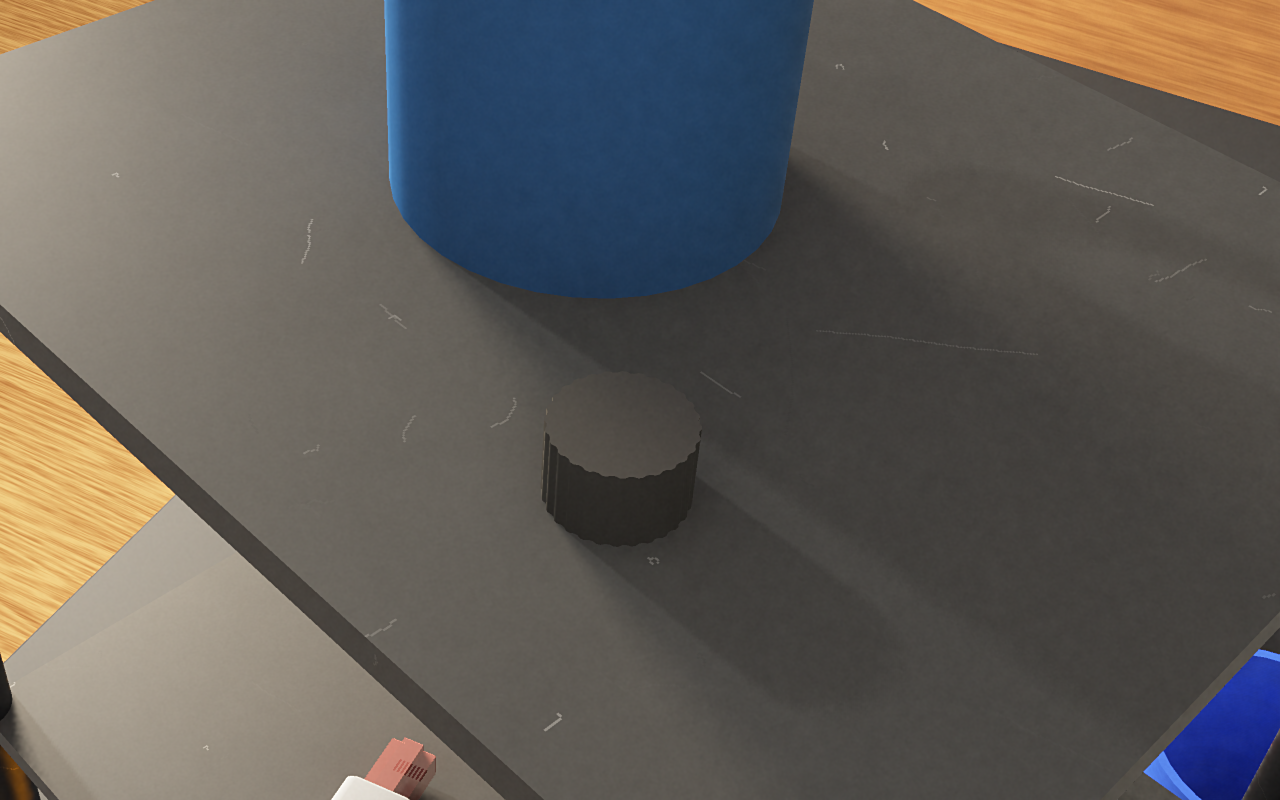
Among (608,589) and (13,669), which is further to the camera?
(13,669)

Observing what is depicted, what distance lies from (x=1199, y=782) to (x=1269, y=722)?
0.04m

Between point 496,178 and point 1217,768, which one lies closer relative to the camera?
point 496,178

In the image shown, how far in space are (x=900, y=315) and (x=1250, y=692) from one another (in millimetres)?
327

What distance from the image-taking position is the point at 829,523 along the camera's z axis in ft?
0.80

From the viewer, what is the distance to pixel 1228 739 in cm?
56.2

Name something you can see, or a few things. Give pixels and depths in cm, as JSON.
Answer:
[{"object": "cap", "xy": [619, 458], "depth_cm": 23.2}]

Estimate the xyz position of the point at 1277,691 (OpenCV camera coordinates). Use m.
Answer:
(0.206, 0.094, 0.545)

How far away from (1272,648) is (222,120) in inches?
20.68

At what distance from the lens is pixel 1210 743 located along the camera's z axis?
56.4cm

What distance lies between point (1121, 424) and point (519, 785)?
0.380 feet

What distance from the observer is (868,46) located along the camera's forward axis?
34.8cm

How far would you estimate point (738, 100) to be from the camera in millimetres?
263

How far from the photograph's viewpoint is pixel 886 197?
0.31 metres

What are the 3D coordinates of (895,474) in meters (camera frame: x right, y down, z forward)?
(0.038, 0.011, 0.253)

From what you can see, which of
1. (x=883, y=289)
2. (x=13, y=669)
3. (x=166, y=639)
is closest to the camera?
(x=883, y=289)

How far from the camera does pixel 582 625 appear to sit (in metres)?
0.23

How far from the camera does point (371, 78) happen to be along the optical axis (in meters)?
0.33
